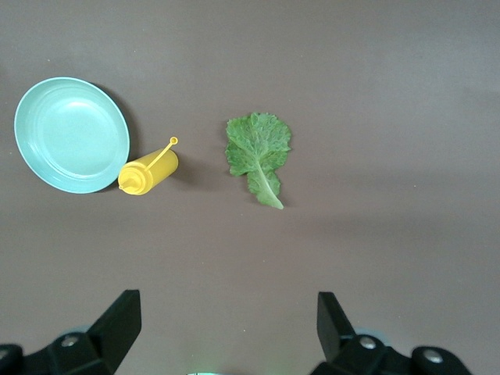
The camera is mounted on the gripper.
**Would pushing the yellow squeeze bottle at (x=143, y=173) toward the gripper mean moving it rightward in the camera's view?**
yes

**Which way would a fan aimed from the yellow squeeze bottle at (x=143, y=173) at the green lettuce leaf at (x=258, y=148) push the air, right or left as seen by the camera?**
right

